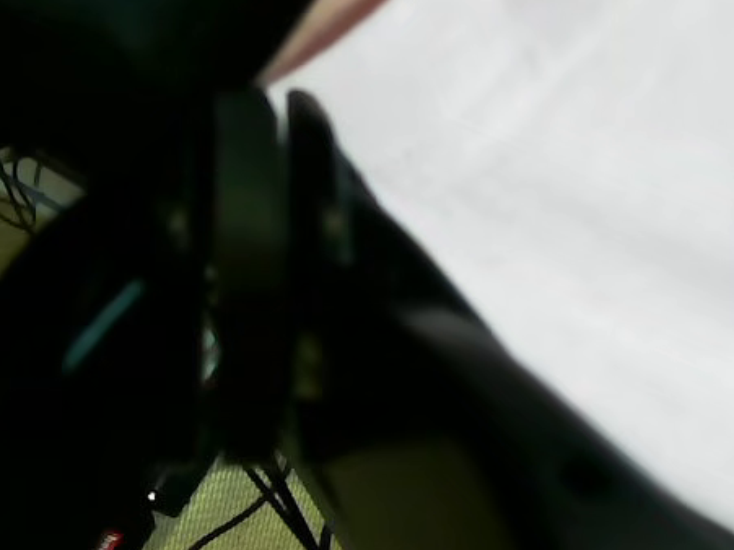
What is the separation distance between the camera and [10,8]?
12.1cm

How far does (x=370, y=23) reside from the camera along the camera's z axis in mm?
144

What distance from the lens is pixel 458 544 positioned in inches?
2.83

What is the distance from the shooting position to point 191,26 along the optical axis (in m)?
0.130

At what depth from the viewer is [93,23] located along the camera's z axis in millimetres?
125

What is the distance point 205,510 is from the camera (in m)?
1.013

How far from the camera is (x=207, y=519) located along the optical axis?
40.03 inches
